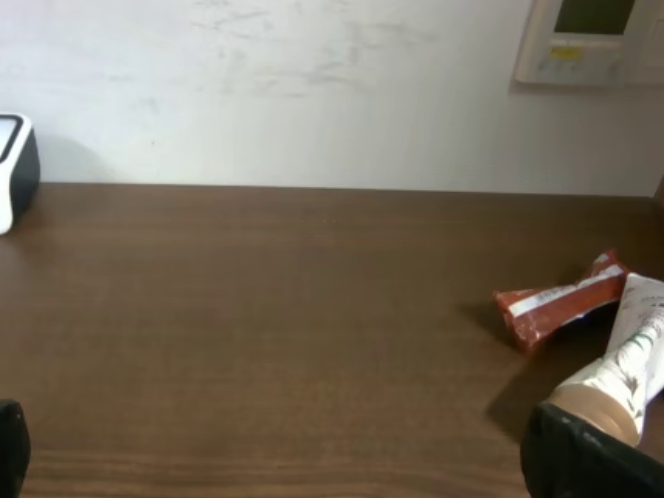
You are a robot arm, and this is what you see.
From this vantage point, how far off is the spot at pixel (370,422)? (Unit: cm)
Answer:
~31.9 cm
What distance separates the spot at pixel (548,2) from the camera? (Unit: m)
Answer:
~0.554 m
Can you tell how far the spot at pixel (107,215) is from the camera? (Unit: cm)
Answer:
~51.4 cm
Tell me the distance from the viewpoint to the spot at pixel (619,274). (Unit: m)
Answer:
~0.446 m
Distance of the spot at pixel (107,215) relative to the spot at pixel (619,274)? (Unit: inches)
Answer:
~19.1 in
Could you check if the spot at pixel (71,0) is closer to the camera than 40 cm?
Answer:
nope
